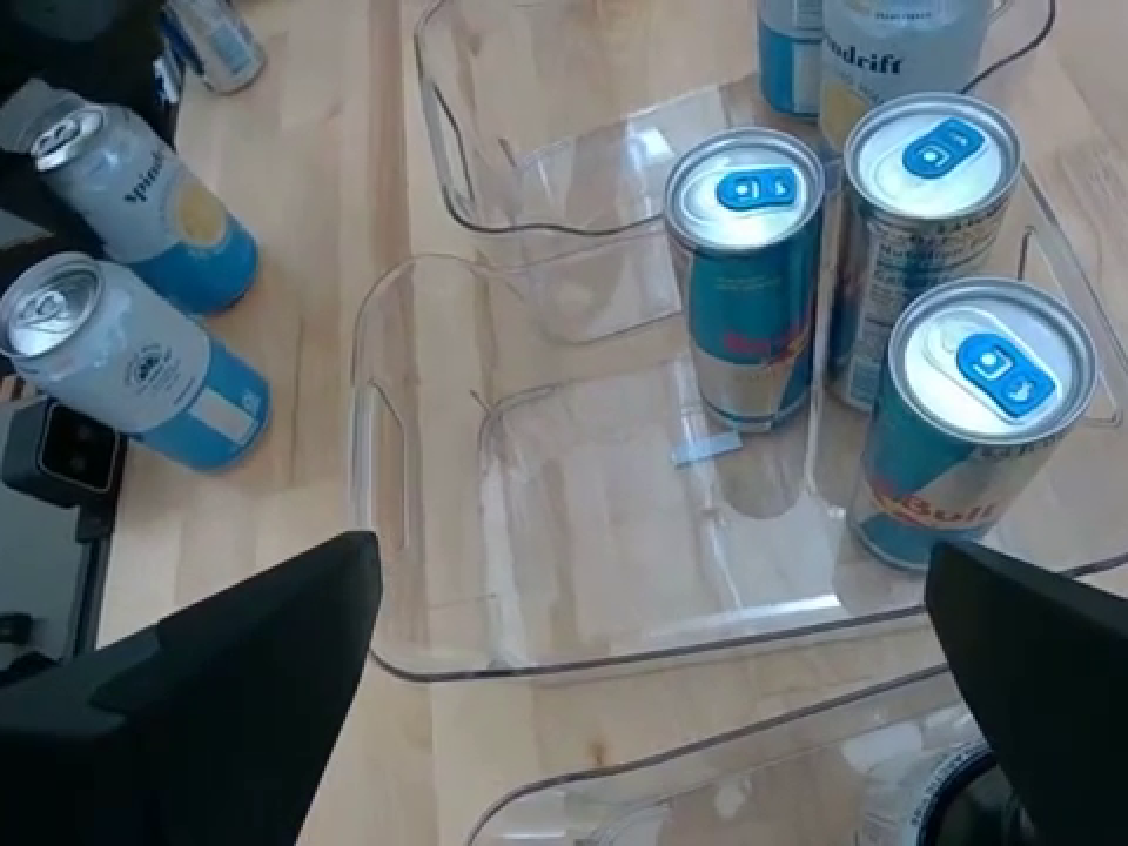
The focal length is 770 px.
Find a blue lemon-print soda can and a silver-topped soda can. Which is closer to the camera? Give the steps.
Blue lemon-print soda can: pixel (988, 384), depth ~ 20.1 cm
Silver-topped soda can: pixel (116, 172), depth ~ 36.7 cm
Depths: 20.1 < 36.7
Closer to the camera: blue lemon-print soda can
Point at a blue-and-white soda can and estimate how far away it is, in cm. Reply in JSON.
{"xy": [788, 83], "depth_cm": 39.9}
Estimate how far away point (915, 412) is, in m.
0.202
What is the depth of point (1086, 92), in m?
0.396
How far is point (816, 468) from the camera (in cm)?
34.4
